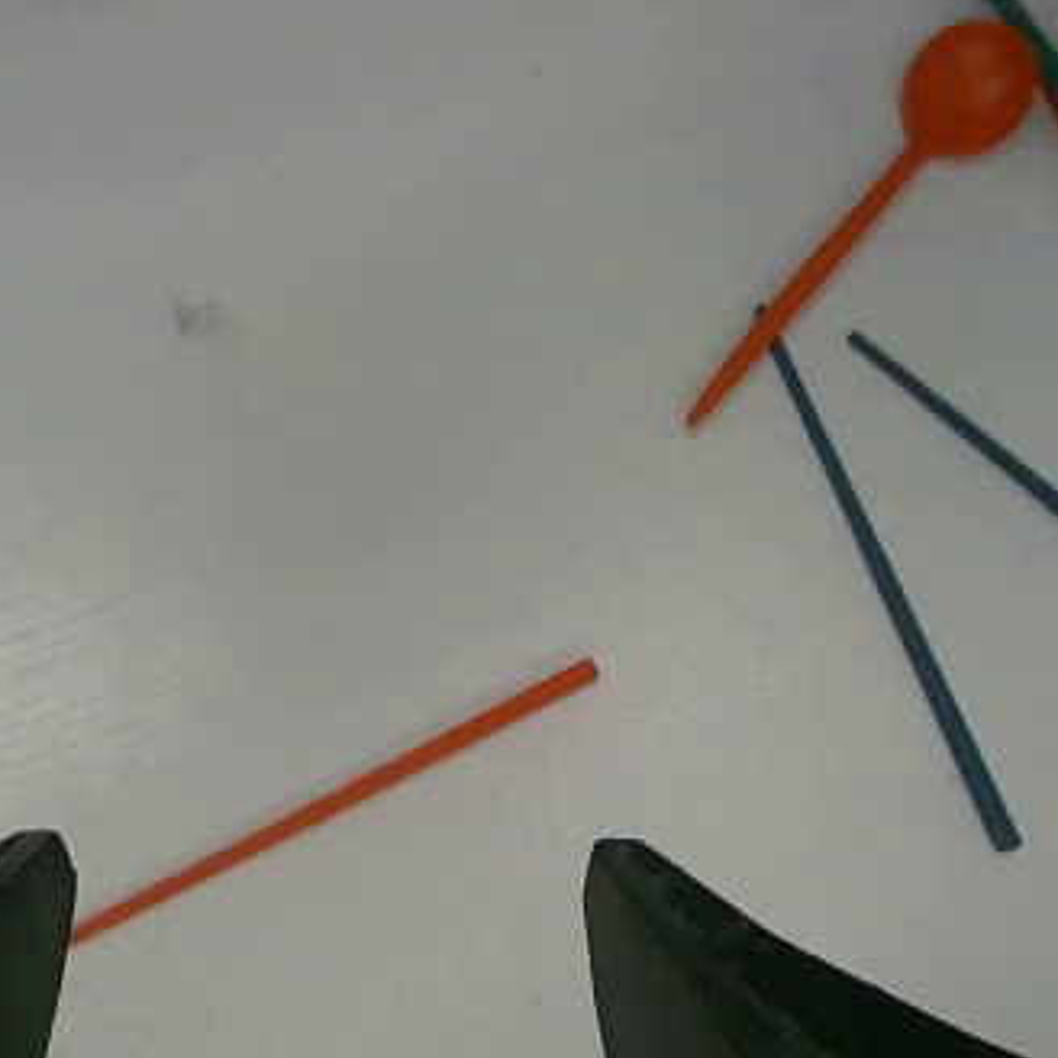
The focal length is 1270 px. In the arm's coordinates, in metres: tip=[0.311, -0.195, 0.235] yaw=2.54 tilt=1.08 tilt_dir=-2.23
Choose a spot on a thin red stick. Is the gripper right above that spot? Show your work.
Thin red stick: pixel (340, 798)
Spot straight below the gripper: (269, 920)
Gap right in the image ≈ 0.019 m
Gap up in the image ≈ 0.035 m
Image right, in the arm's axes = (cos(yaw), sin(yaw)) = (cos(2.54), sin(2.54)) = (-0.824, 0.566)
Image up, in the arm's axes = (-sin(yaw), cos(yaw)) = (-0.566, -0.824)
Move = gap right * image right + gap up * image up = 0.019 * (-0.824, 0.566) + 0.035 * (-0.566, -0.824) = (-0.035, -0.018) m
Goal = tip + move = (0.311, -0.195) + (-0.035, -0.018) = (0.276, -0.213) m
Length of the move = sqrt((-0.035)^2 + (-0.018)^2) = 0.039 m
Lined up (within 0.02 m)? 0.039 >= 0.02, so no
